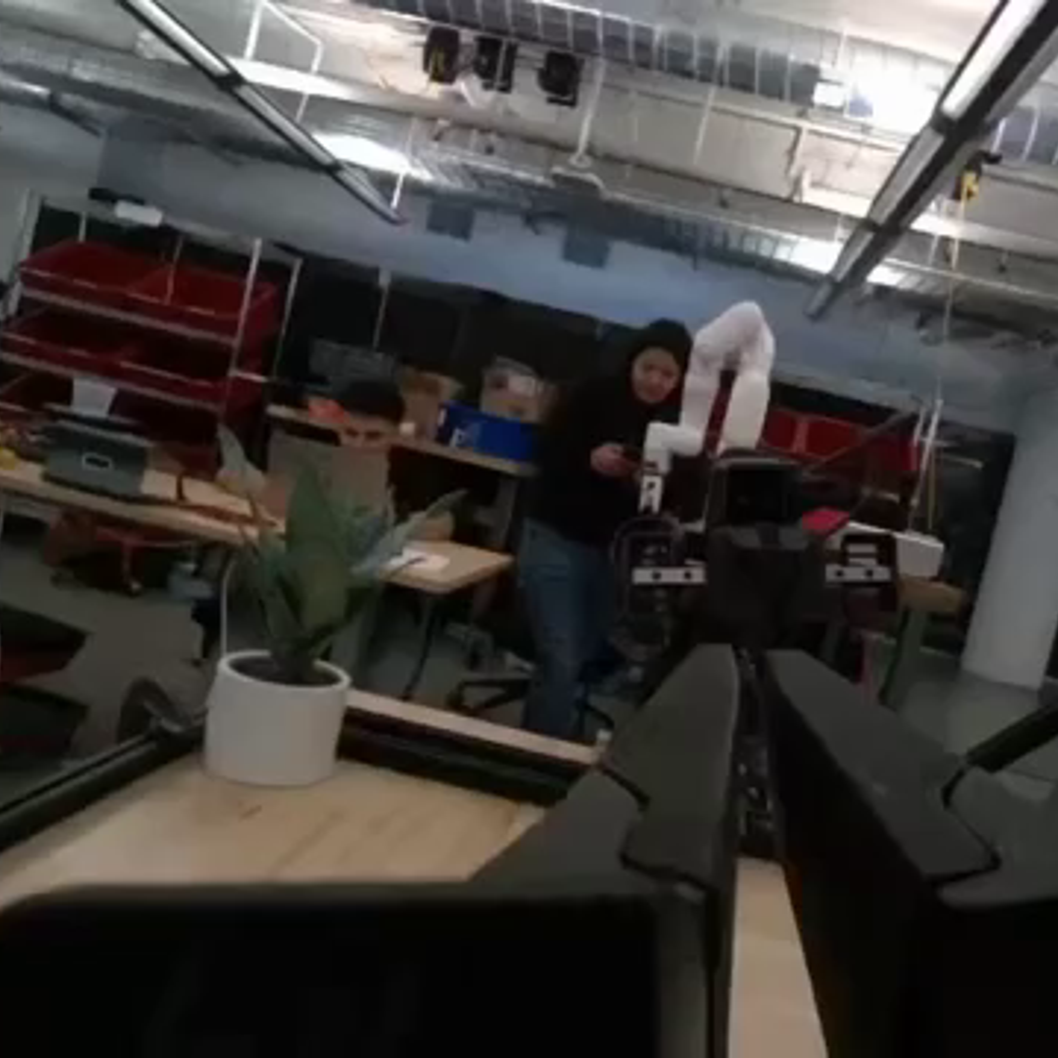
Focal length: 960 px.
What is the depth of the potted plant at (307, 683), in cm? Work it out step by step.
Actual span ≈ 21.3 cm
Endpoints: (282, 786), (353, 501)
Span in the image = √((353 - 282)² + (786 - 501)²) = 294 px
Distance = focal length · actual span / span in the image = 960 · 21.3 / 294 = 69.6 cm
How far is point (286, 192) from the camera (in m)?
4.594
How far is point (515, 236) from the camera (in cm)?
468.0
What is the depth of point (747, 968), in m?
0.587
